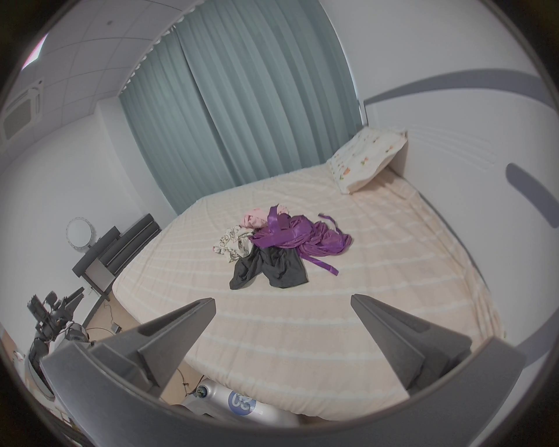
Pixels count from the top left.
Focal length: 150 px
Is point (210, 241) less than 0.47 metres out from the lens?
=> no
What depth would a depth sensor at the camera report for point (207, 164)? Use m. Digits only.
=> 1.917
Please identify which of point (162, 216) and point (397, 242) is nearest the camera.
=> point (397, 242)
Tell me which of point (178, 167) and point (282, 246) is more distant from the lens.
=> point (178, 167)
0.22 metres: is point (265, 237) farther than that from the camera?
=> yes
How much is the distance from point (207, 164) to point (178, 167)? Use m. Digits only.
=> 0.613
